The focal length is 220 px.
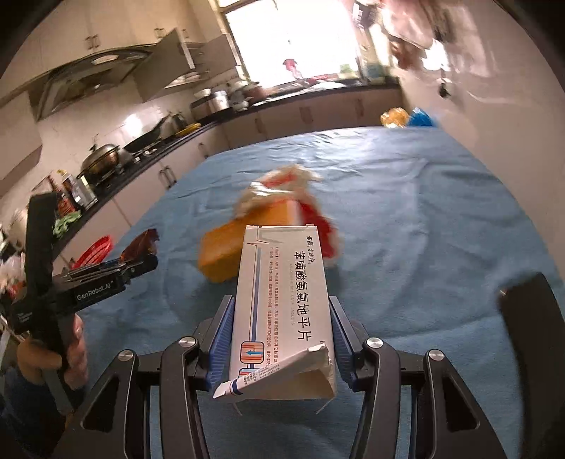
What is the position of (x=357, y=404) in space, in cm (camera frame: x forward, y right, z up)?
(9.6, 4.7, -9.6)

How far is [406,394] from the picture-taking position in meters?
0.09

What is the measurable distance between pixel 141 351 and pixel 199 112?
194.4cm

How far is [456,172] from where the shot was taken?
234 mm

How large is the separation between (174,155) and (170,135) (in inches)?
28.25

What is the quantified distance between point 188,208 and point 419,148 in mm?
460

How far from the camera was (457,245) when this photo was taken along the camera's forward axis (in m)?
0.15

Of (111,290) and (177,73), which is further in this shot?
(177,73)

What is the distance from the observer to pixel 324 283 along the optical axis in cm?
11.6

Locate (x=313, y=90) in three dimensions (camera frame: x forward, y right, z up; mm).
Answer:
(1272, 250, 1108)

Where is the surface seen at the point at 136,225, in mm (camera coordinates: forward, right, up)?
(410, -317, 39)

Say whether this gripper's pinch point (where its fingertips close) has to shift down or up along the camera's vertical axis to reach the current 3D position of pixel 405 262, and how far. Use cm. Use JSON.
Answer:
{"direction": "up", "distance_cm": 2.0}

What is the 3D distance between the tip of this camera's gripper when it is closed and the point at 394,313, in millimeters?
84

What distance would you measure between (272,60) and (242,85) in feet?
1.40

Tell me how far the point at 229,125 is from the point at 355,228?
176.6 cm

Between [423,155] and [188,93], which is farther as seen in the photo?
[188,93]

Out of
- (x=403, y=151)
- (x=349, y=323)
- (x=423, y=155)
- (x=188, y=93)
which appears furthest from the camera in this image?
(x=188, y=93)

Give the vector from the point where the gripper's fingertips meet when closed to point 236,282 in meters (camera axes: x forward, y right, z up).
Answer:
(0.075, -0.042, -0.001)

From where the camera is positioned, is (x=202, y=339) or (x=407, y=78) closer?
(x=202, y=339)

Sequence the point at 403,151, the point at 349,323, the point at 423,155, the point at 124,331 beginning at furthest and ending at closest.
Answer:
1. the point at 403,151
2. the point at 423,155
3. the point at 124,331
4. the point at 349,323

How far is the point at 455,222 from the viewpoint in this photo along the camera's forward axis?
173 millimetres

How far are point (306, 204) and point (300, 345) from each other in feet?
0.44

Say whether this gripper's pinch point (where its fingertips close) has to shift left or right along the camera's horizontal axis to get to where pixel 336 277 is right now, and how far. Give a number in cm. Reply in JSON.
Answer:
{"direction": "right", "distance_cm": 4.8}

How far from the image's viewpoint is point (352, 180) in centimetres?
29.0

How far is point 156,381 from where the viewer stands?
5.9 cm

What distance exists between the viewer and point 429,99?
0.60 meters

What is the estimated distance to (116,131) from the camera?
1179 mm
